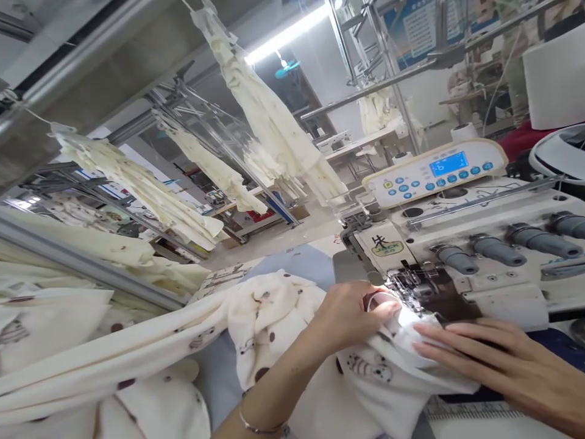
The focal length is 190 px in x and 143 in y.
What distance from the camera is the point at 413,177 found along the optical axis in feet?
0.76

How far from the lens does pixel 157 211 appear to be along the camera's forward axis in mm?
1170

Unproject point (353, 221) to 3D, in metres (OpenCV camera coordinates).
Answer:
(0.064, 0.002, 0.194)

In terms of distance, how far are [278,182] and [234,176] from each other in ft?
4.77

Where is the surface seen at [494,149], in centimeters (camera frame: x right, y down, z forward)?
(22.8, -10.5, 19.8)

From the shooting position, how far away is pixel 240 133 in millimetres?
2438

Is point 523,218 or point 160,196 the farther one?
point 160,196

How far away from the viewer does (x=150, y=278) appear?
2.497ft

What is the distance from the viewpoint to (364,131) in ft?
7.93

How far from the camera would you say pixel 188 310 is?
1.239 ft

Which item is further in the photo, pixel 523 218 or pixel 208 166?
pixel 208 166

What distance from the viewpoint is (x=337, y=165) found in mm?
2252

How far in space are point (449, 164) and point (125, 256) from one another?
0.92 m

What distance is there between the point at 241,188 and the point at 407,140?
1861 mm

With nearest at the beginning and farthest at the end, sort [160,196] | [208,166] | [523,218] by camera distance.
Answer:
[523,218]
[160,196]
[208,166]

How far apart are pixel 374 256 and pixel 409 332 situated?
0.371 ft

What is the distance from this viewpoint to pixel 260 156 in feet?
8.72

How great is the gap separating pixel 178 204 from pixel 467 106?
281.8 cm

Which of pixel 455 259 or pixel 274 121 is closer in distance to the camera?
pixel 455 259

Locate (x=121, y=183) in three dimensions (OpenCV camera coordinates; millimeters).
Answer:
(-894, -255, 1092)

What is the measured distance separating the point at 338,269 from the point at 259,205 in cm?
142.4

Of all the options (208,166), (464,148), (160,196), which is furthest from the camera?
(208,166)

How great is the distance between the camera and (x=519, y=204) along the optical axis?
0.559 ft
